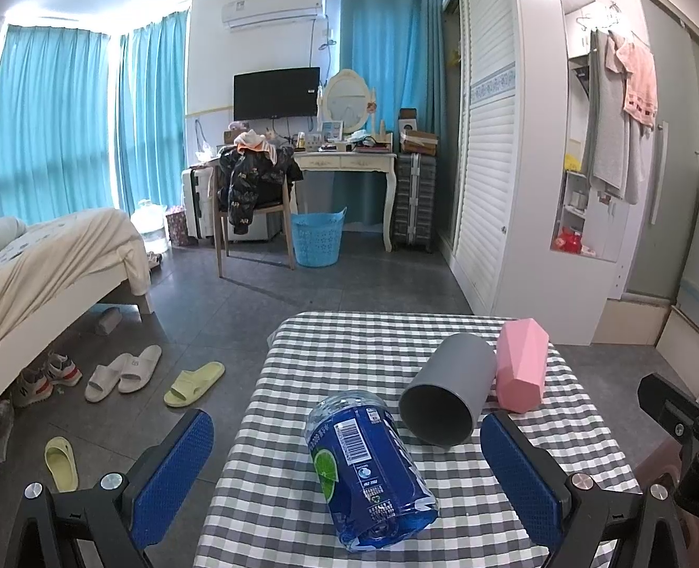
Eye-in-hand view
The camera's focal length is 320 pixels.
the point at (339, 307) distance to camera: 154 cm
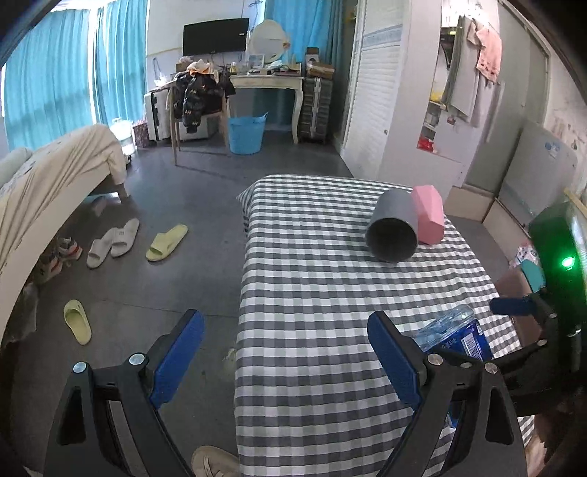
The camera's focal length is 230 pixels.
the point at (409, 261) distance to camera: 28 cm
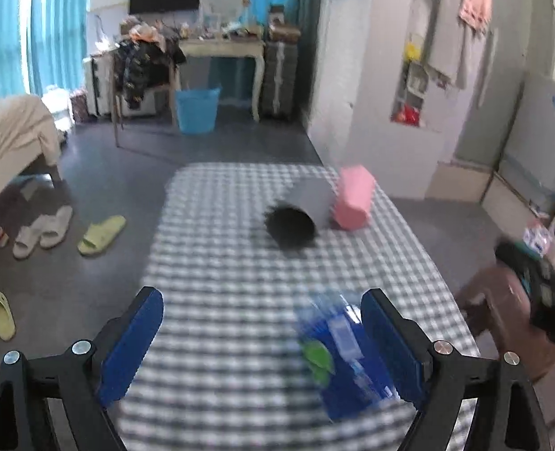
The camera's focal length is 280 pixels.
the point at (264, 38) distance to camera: 195 cm
